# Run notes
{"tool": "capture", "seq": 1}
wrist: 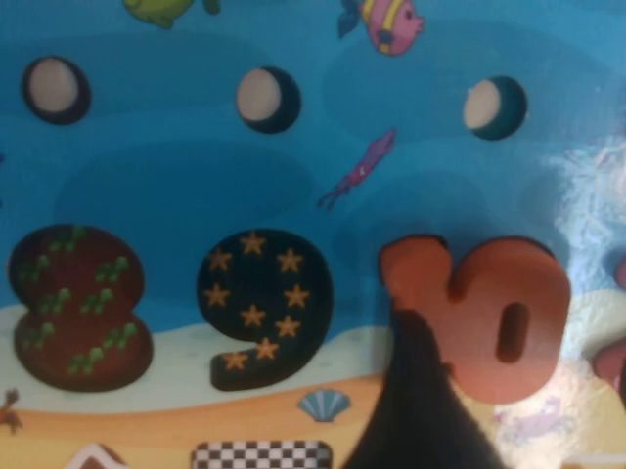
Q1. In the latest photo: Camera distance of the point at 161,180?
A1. about 12.3 cm

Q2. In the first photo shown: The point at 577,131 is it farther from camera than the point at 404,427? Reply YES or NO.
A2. YES

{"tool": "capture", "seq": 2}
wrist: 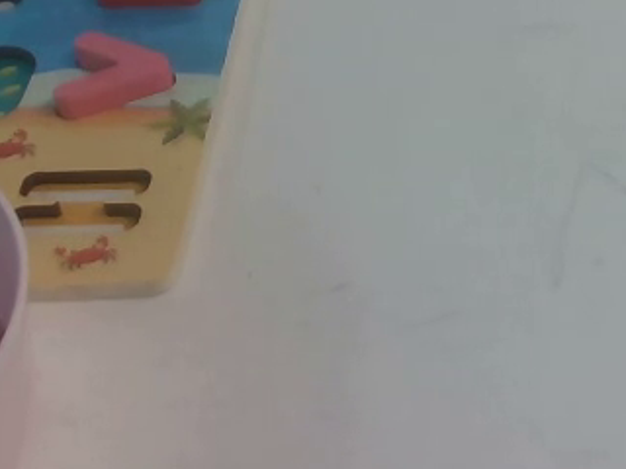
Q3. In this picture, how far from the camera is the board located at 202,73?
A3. about 35.9 cm

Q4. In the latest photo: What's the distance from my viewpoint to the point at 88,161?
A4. about 33.7 cm

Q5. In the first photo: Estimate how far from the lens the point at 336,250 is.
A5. about 13.2 cm

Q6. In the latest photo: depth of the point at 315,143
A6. about 33.3 cm

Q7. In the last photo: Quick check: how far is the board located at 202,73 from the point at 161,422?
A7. about 12.5 cm

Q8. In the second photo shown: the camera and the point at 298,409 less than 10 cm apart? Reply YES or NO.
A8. NO

